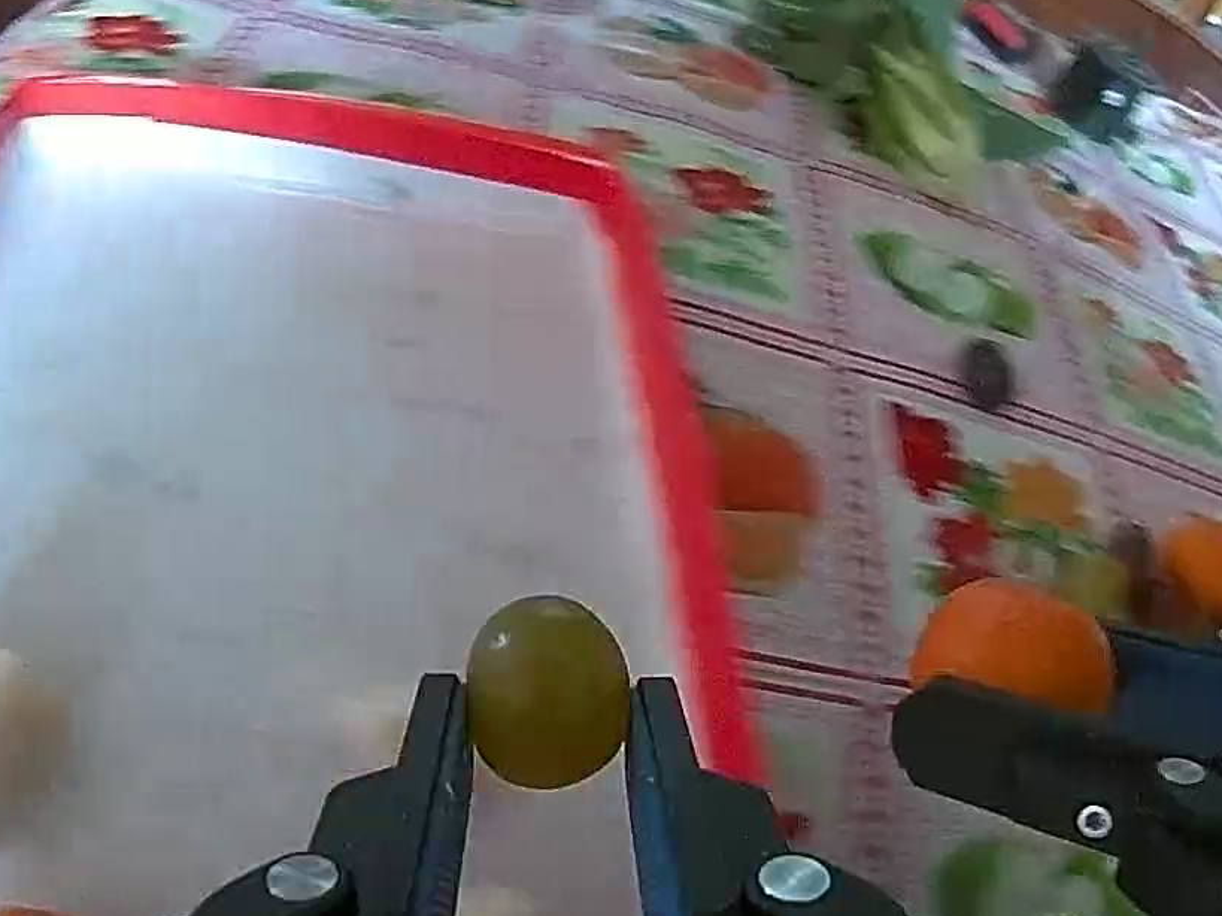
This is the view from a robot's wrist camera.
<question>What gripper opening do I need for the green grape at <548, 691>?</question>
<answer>0.021 m</answer>
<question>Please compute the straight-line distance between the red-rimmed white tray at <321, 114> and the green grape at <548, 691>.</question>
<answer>0.215 m</answer>
